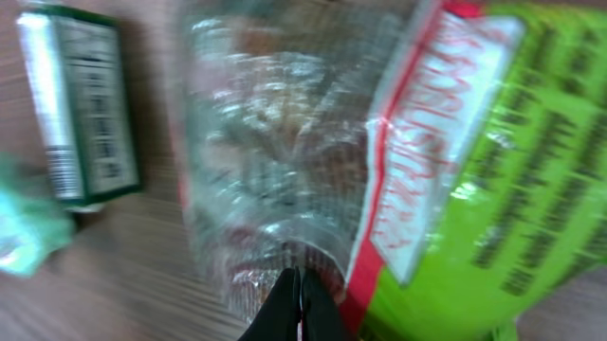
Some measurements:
Measure the spot at pixel [104, 177] to the spot at pixel [317, 303], straight line. Use metres. Tell me briefly.
About 0.139 metres, straight-line.
camera-to-spot at pixel [104, 177] minus camera-to-spot at pixel [315, 115] (metres)? Tell me briefly.
It's 0.047 metres farther away.
Checking: how far is the spot at pixel [315, 115] from the spot at pixel [321, 80] (metres)? Tell me briefly.
0.012 metres or so.
Tell me the distance from the viewpoint to the spot at pixel [317, 303]. Use metres. Tell me briefly.
0.069 metres or so.
Depth to the spot at pixel [321, 80], please. Use metres. Tell me briefly.
That's 0.108 metres.
